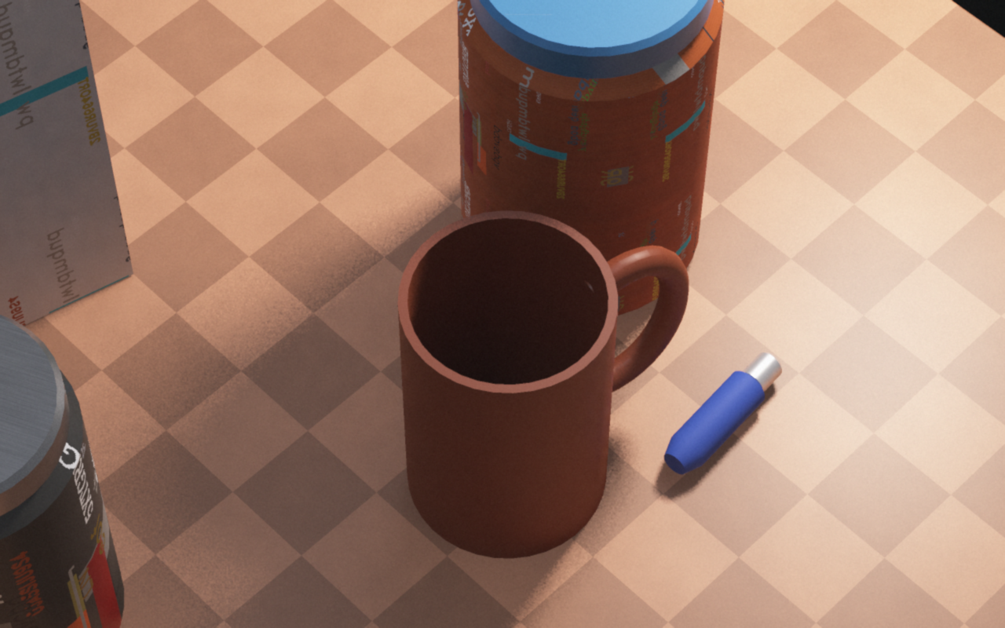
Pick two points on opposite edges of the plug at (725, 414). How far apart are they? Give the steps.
Actual size ≈ 1.4 cm
Endpoints: (708, 398), (738, 426)
Size in the image = √((738 − 708)² + (426 − 398)²) = 41 px
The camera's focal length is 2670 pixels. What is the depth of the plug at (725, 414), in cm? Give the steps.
Depth = focal length × actual size / size in the image = 2670 × 1.4 / 41 = 91.2 cm
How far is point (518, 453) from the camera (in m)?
0.84
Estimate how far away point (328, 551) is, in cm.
90.1
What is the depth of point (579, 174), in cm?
87.6
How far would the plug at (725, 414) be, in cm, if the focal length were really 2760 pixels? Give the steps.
Depth = focal length × actual size / size in the image = 2760 × 1.4 / 41 = 94.2 cm
